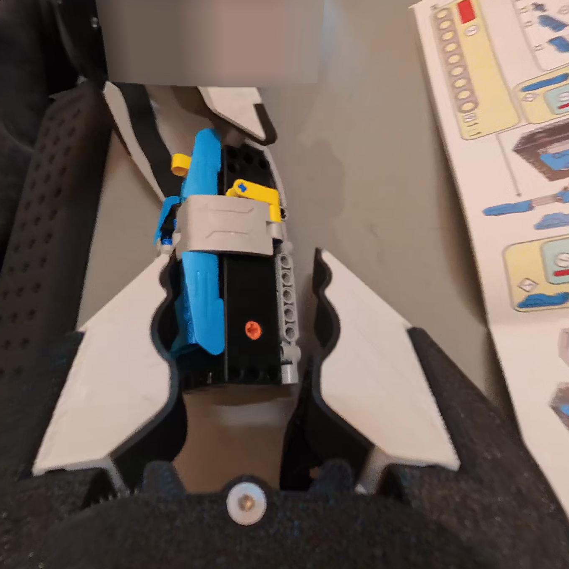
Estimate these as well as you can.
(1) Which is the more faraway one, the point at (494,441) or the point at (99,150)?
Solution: The point at (99,150).
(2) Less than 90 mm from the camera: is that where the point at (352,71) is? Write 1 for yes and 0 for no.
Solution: 0
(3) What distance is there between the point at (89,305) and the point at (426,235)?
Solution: About 232 mm.
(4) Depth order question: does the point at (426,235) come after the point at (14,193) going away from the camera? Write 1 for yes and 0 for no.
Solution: 0
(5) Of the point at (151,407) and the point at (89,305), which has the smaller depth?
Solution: The point at (151,407).
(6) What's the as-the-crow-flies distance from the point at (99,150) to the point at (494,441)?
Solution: About 337 mm.
